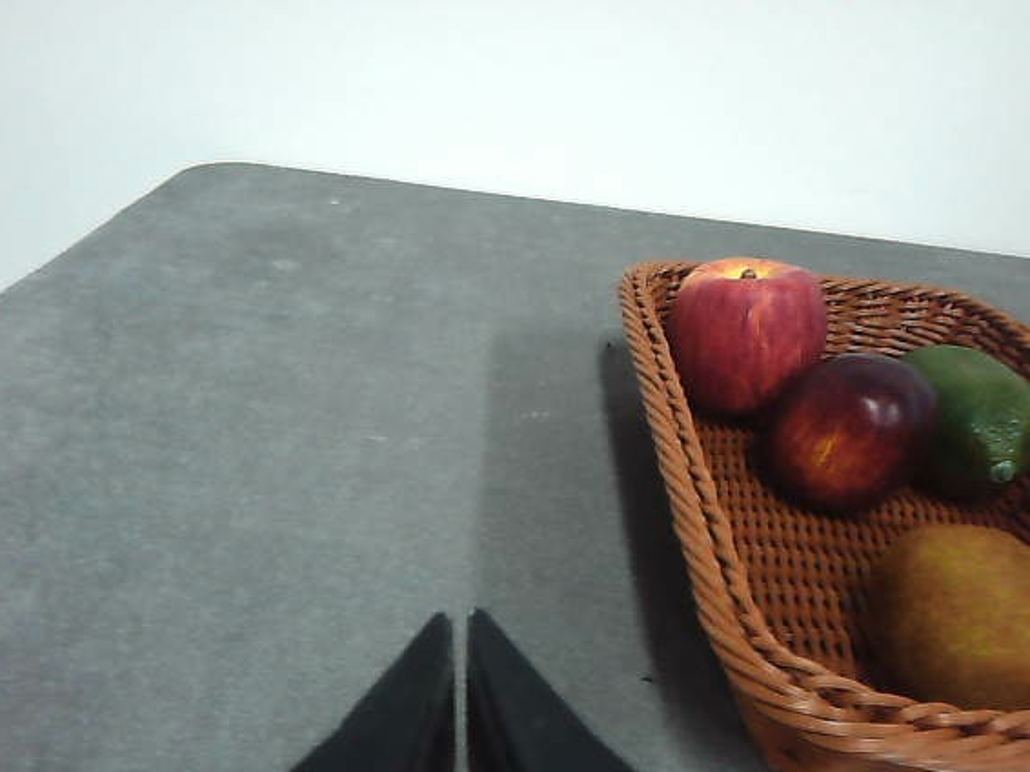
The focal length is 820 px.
If an ultrasonic sensor beside the lens pinged both, which echo would return first: the golden fruit located at <958, 618> or the red apple located at <748, 332>?
=> the golden fruit
Which way would a fan aimed from the green fruit located at <976, 416> at the red apple located at <748, 332> push the air, right or left as seen by the camera?
=> left
Was the camera aimed too far left to have the golden fruit located at <958, 618> centred?
=> yes
Which side of centre, right or left, is the only one the part of the brown wicker basket located at <721, 603> is absent from?
=> left
Which is nearer to bumping into the top border of the picture: the red apple located at <748, 332> or the golden fruit located at <958, 618>?
=> the red apple
